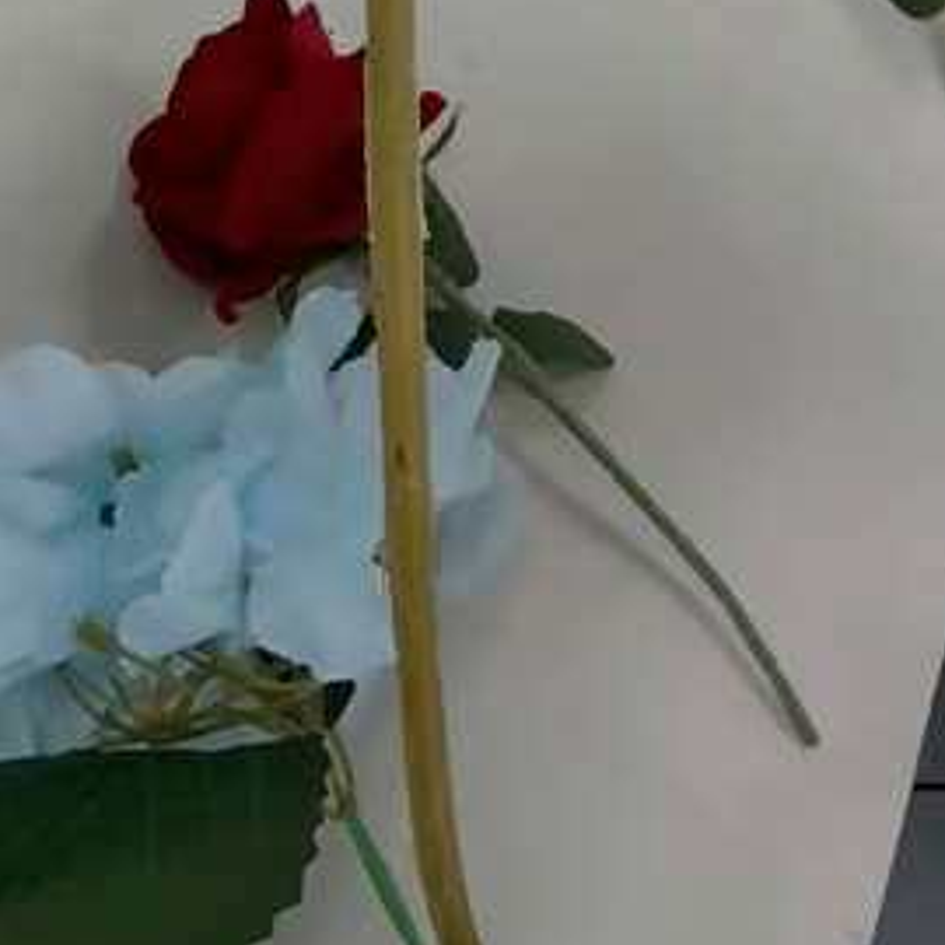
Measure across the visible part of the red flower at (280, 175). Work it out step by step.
Actual size: about 6.3 cm
Edges: (179, 74), (347, 242)
Size in the image = sqrt((347 - 179)^2 + (242 - 74)^2) = 238 px
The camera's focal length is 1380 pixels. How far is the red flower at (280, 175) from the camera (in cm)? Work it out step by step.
Depth = focal length * actual size / size in the image = 1380 * 6.3 / 238 = 36.5 cm
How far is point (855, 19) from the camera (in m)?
0.67
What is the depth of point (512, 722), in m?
0.42
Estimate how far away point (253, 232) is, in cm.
35.7
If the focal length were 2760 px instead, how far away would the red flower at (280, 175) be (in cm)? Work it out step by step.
Depth = focal length * actual size / size in the image = 2760 * 6.3 / 238 = 73.1 cm
